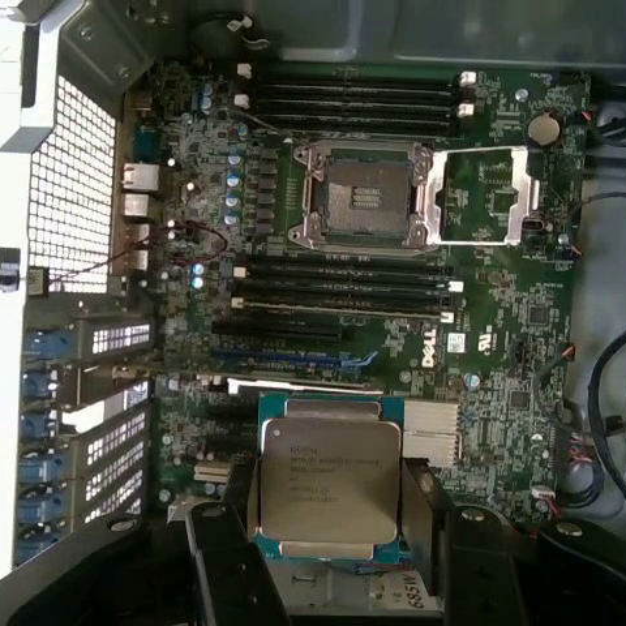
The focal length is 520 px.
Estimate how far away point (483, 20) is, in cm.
29.2
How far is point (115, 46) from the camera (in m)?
0.276
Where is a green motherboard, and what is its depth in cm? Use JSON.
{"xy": [500, 338], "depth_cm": 35.3}
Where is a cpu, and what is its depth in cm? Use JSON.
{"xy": [327, 480], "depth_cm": 16.0}
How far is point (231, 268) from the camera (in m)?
0.357
